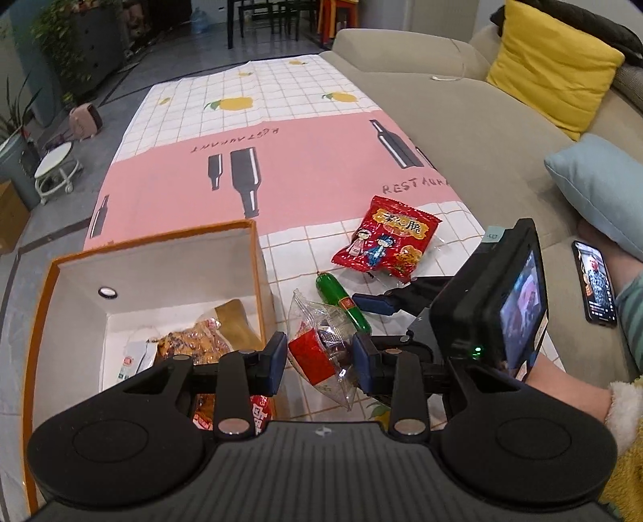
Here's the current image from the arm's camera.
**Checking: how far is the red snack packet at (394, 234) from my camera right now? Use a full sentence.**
Seen from the camera, the red snack packet at (394, 234) lies at a depth of 31.6 cm.

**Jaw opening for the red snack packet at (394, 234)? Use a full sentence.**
To grasp the red snack packet at (394, 234), the gripper must open about 7.4 cm.

